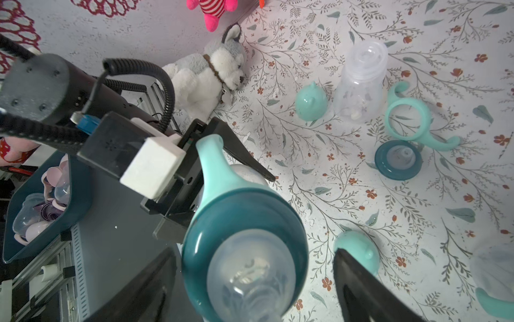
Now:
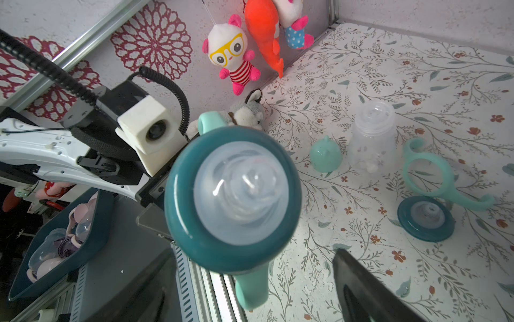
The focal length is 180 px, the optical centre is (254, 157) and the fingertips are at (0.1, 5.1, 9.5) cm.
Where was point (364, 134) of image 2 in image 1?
[354, 80]
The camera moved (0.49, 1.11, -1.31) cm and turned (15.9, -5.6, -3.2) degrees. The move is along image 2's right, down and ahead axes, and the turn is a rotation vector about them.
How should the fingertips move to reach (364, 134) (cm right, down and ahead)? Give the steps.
Match in image 1: (354, 80)
Lens distortion: small
Corrected for the turn = (354, 80) rotated by (-15.9, 5.6, 3.2) degrees = (373, 137)
Parallax in x = 373 - 364 = 9 px, too small to triangulate
Estimated depth: about 28.2 cm
Right of the camera: about 17.3 cm
Down from the camera: about -3.4 cm
Offset = (right, down, depth) - fingertips = (17.3, -3.4, 28.2) - (0.1, 5.1, 9.5) = (17.2, -8.5, 18.7) cm
Between the fingers? no
